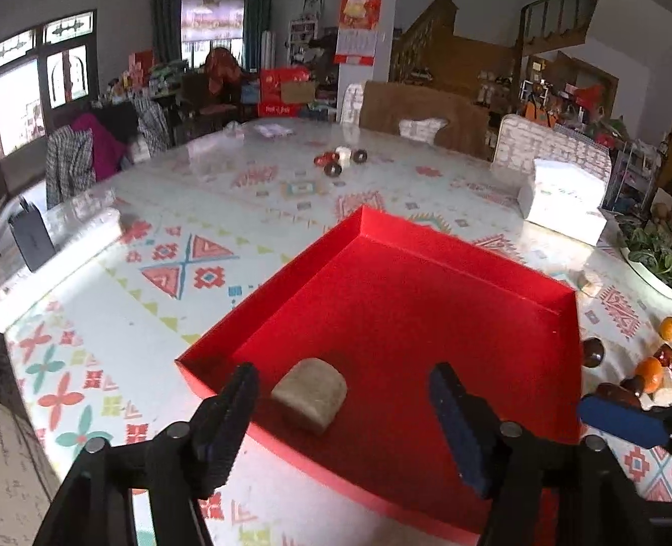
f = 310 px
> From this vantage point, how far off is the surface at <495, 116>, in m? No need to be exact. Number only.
2.55
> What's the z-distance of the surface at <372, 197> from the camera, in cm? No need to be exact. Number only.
40
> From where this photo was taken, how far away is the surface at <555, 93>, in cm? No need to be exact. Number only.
195
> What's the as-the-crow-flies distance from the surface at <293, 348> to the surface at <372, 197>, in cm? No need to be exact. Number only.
26
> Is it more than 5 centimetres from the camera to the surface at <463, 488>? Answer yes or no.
Yes.
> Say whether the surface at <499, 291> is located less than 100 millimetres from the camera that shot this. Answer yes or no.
No.
